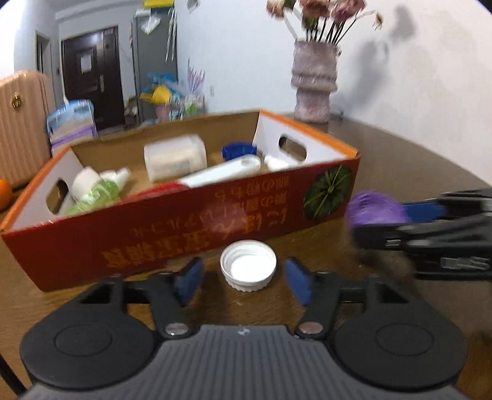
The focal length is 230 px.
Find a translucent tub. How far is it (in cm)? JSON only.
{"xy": [175, 162], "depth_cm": 29.1}
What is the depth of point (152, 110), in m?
2.564
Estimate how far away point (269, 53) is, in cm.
99.4
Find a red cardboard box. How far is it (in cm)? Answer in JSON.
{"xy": [184, 228], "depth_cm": 16.1}
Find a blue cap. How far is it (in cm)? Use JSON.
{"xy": [239, 151], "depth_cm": 34.2}
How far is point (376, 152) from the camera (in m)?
0.415
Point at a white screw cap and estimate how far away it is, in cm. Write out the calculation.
Pixel: (248, 268)
Edge pixels: (220, 266), (276, 266)
Span in pixels = 276 - 220 = 56 px
True span ≈ 4.0 cm
Depth = focal length × true span / span in pixels = 230 × 4.0 / 56 = 16.4 cm
